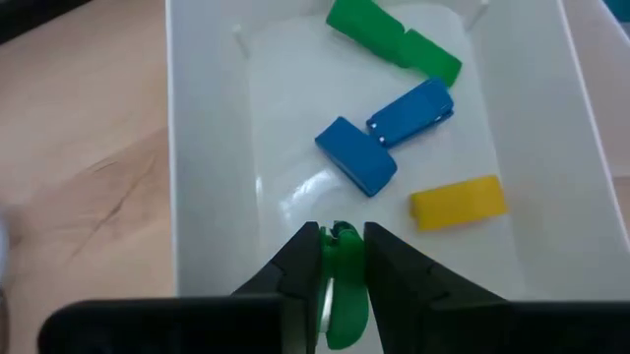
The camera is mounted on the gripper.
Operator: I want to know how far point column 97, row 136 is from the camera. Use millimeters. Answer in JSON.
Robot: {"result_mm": 170}
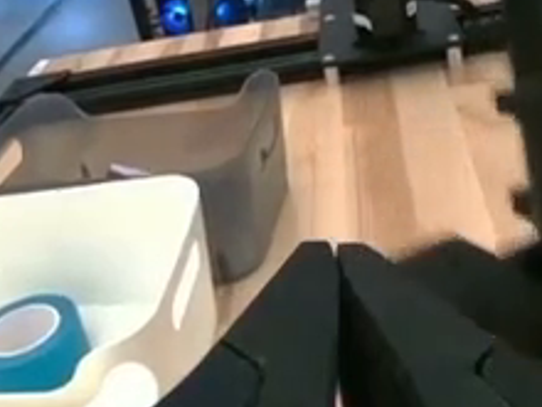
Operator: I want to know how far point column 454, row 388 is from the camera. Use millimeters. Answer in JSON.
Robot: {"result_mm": 68}
